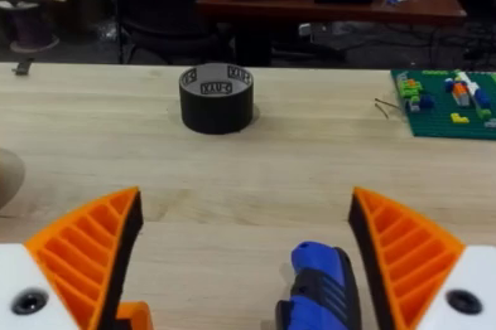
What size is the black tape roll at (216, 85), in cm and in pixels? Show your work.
Actual size ≈ 7.9 cm
Edges: (181, 98), (253, 98)
Size in the image = 253 − 181 = 72 px
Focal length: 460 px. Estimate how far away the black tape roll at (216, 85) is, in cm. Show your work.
Distance = focal length × actual size ÷ size in the image = 460 × 7.9 ÷ 72 = 50.5 cm
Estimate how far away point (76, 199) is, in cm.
43.2
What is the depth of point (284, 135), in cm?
51.8
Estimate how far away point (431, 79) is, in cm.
60.8
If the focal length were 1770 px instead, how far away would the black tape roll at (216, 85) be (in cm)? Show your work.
Distance = focal length × actual size ÷ size in the image = 1770 × 7.9 ÷ 72 = 194.2 cm
